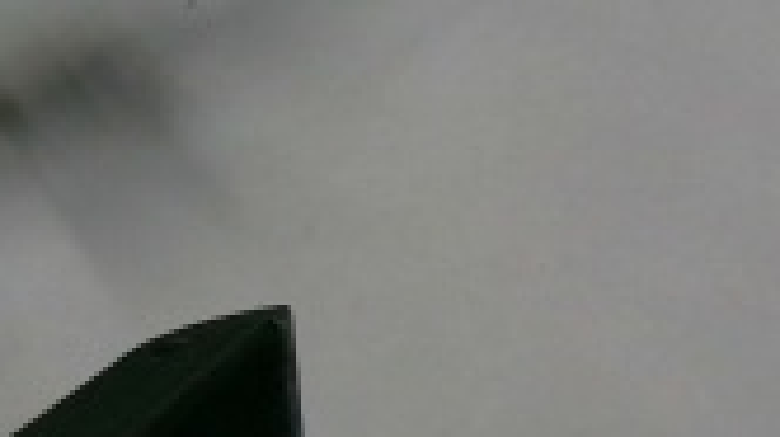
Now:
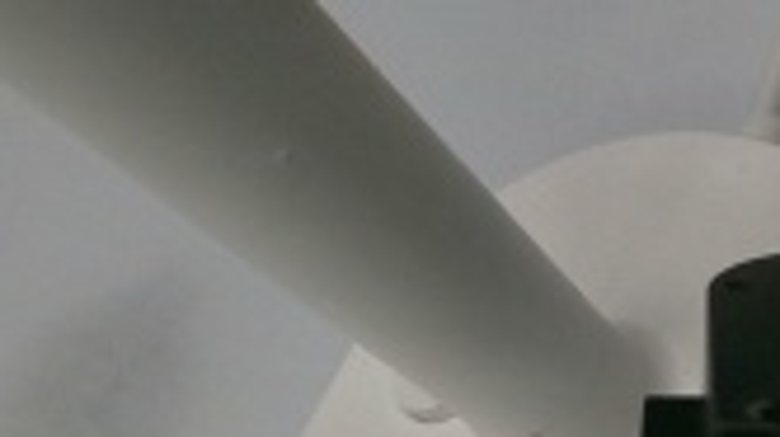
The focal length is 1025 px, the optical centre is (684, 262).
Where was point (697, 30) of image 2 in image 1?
out of view
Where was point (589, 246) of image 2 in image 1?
out of view
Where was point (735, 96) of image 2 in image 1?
out of view
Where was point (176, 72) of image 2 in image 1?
out of view
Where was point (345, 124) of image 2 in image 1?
out of view
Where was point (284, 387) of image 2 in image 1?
out of view
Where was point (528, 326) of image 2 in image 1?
out of view
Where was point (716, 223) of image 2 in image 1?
out of view
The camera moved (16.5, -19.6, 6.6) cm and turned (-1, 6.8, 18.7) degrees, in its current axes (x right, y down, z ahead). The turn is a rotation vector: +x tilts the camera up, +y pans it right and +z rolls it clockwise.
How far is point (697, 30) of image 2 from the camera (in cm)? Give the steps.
Same point in image 1: out of view, so can't triangulate
Depth ≈ 22.0 cm
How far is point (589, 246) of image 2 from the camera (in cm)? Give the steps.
Same point in image 1: out of view, so can't triangulate
Depth ≈ 16.2 cm
